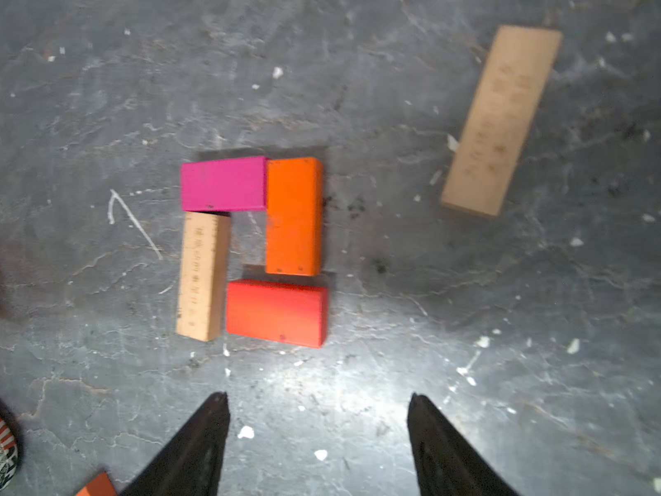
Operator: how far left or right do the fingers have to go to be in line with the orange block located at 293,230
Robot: Left 0.017 m
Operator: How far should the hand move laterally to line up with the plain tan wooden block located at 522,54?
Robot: Right 0.086 m
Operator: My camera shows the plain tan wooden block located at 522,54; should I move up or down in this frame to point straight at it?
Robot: Up
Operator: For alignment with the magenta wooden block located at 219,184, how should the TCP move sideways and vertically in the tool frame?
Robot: Left 0.063 m / up 0.045 m
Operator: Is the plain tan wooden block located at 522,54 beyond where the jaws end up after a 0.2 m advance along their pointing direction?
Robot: No
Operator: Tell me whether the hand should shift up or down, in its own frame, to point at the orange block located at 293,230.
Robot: Up
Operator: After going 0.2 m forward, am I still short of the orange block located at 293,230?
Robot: No
